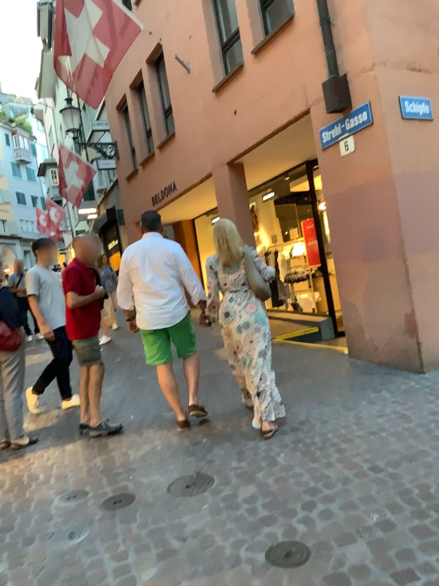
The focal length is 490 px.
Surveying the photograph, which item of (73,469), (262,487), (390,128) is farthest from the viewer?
(390,128)

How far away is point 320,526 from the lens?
7.56 feet

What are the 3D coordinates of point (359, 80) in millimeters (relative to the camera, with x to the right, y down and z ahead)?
(1327, -1948, 4598)

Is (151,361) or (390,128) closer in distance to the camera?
(151,361)

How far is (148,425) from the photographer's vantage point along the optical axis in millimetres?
4113

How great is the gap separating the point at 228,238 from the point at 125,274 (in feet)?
2.89

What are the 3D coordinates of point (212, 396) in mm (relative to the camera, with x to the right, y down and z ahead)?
(-57, 1066, 4750)

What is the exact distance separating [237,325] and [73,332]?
1475 mm

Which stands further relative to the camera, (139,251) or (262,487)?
(139,251)

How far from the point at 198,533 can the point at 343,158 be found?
364cm

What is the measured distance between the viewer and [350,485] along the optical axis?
2639 mm

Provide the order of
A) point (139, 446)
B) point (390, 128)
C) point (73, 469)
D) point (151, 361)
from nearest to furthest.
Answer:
point (73, 469) → point (139, 446) → point (151, 361) → point (390, 128)

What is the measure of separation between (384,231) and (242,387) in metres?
2.07

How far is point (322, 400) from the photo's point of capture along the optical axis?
4.12 meters

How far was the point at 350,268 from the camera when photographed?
4.98m

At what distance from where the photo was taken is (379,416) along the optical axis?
3.57 metres

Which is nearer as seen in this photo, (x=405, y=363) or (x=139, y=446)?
(x=139, y=446)

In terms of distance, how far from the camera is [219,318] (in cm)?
379

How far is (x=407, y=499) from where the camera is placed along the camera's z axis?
243 centimetres

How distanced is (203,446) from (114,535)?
111 cm

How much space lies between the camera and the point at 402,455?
2.90 metres

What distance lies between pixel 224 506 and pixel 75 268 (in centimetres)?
240

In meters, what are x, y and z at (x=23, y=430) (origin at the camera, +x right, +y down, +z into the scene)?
(-1.71, 1.26, 4.26)
